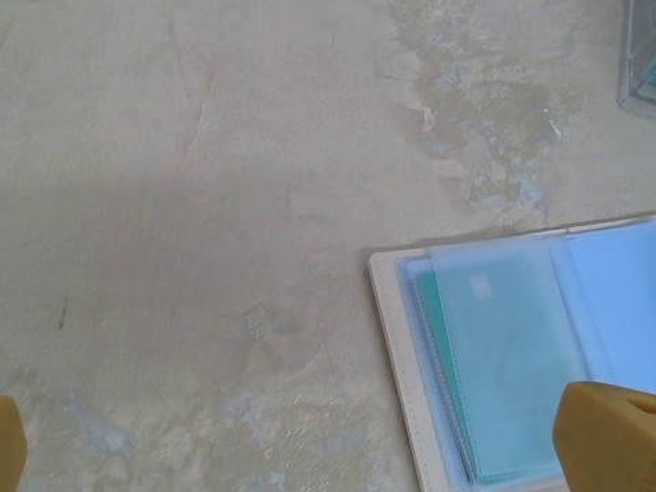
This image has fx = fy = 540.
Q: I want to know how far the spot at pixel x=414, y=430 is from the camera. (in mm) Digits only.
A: 227
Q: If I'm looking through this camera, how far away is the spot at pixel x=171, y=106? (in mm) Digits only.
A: 255
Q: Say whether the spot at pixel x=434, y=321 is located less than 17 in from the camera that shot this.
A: yes
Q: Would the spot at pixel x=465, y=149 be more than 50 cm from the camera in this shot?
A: no
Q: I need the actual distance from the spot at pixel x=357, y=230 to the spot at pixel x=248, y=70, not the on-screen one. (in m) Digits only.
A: 0.100
